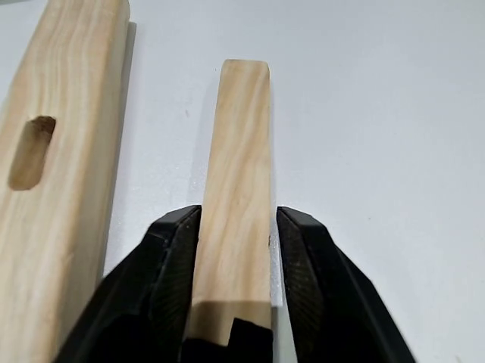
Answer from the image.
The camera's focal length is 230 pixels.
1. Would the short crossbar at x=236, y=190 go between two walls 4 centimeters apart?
yes
